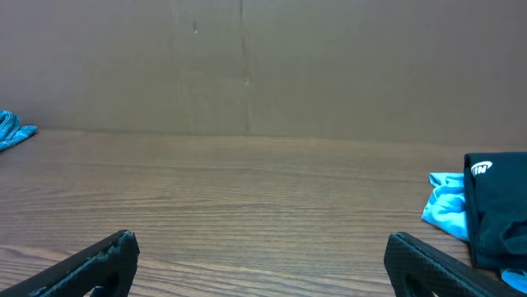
**hmm, the white logo... left of my hand or right?
(A) right
(B) left**
(A)

**Would the hand remain short of the white logo following a 98mm forward move along its axis?
(A) No
(B) Yes**
(B)

